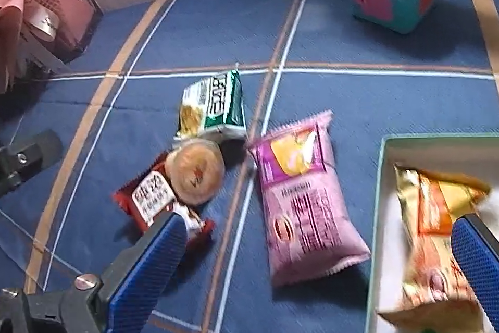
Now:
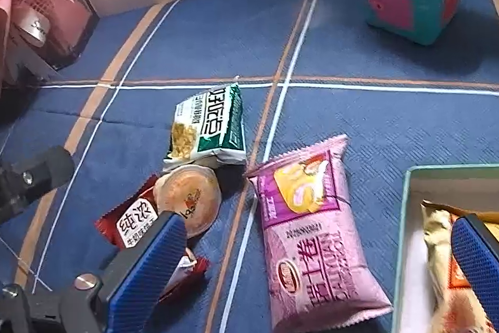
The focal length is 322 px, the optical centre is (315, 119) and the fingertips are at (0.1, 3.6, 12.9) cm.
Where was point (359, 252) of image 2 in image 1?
[343, 207]
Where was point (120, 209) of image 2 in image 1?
[135, 183]
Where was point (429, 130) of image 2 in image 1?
[405, 107]
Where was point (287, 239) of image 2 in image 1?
[282, 197]
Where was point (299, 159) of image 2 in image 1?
[291, 132]
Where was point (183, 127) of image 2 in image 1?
[190, 109]
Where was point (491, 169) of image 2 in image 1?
[460, 139]
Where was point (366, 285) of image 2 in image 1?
[348, 234]
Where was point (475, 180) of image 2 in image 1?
[445, 148]
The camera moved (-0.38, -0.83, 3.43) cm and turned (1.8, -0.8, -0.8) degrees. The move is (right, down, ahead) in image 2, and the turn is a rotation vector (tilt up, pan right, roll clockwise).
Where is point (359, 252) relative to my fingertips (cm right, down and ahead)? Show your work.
Same point in image 1: (343, 207)
Lens distortion: too large to triangulate
Depth by eye ≈ 15.0 cm
Right of the camera ≈ 2.2 cm
Down from the camera ≈ 6.6 cm
Offset = (right, down, depth) - fingertips = (2.2, 6.6, 15.0) - (0.1, 3.6, 12.9) = (2.1, 3.0, 2.1) cm
Is that point where the fingertips would close? no
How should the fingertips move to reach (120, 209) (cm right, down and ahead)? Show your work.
Same point in image 1: (135, 183)
Lens distortion: too large to triangulate
Depth by eye ≈ 18.8 cm
Right of the camera ≈ -13.6 cm
Down from the camera ≈ 6.3 cm
Offset = (right, down, depth) - fingertips = (-13.6, 6.3, 18.8) - (0.1, 3.6, 12.9) = (-13.7, 2.7, 5.9) cm
Is that point where the fingertips would close? no
